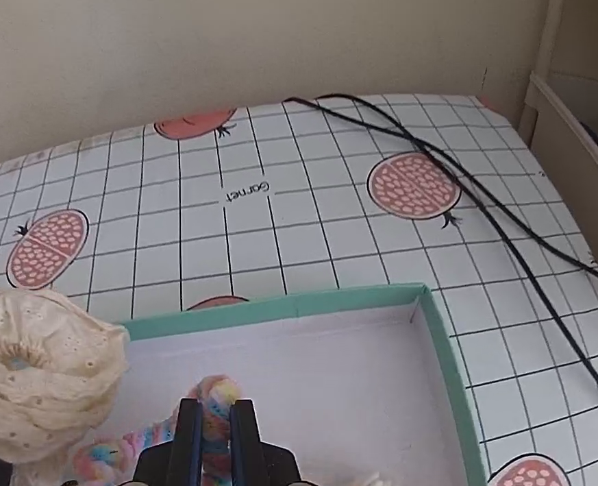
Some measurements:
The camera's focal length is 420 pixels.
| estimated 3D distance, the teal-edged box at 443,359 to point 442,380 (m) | 0.010 |
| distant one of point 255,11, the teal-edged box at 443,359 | point 255,11 |
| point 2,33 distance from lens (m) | 0.262 |
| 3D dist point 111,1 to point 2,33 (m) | 0.102 |
